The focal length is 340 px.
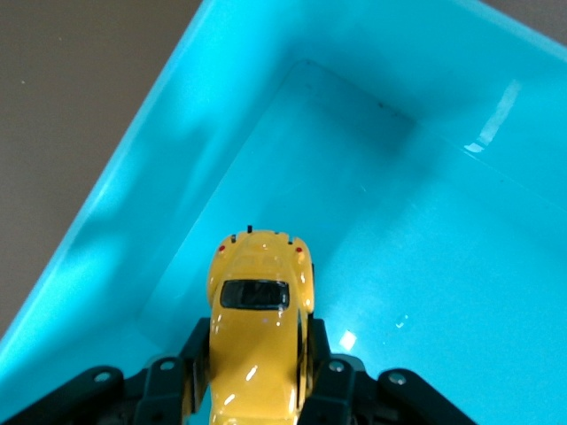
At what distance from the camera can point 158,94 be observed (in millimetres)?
130

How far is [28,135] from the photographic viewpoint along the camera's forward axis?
251mm

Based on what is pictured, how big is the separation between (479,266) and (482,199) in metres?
0.041

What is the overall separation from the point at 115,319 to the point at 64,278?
0.077 m

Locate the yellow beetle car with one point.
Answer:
[259, 342]

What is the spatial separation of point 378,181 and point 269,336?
129 mm

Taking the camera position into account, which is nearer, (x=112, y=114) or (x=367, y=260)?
(x=367, y=260)

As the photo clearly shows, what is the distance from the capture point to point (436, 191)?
0.212m

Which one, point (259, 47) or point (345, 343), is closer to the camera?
point (259, 47)

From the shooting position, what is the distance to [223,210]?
230mm

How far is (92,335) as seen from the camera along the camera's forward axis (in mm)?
193

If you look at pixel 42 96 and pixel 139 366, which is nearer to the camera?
pixel 139 366

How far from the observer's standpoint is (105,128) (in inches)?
9.57

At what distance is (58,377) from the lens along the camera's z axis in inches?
6.37

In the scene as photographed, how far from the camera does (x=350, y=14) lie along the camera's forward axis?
170 mm

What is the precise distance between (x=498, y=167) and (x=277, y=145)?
13.6cm

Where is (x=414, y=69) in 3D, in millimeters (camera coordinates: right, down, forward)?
(67, -75, 177)

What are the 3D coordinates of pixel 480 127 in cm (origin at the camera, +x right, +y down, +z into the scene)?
(10.5, -4.7, 18.4)
